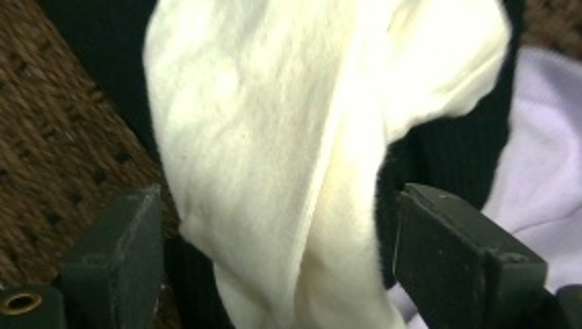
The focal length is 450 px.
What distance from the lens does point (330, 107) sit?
9.7 cm

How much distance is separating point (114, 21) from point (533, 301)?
144 millimetres

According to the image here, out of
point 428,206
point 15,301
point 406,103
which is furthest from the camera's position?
point 406,103

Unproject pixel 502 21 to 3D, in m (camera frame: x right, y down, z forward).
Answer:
(0.061, -0.041, 0.139)

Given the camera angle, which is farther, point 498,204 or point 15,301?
point 498,204

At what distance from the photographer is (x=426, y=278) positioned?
8.9 cm

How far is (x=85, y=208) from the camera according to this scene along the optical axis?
0.515 ft

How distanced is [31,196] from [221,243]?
91mm

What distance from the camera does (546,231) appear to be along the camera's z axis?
167 millimetres

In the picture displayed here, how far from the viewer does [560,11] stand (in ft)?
0.59

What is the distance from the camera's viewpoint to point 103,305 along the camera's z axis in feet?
0.21

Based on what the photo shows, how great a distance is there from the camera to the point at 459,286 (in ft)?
0.25

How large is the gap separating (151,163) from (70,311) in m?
0.10

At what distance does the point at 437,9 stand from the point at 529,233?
0.09m

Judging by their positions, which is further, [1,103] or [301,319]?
[1,103]

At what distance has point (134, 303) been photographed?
0.07 metres

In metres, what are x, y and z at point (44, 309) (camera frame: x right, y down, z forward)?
(-0.035, 0.021, 0.060)

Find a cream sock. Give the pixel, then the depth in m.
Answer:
[274, 155], 0.102 m
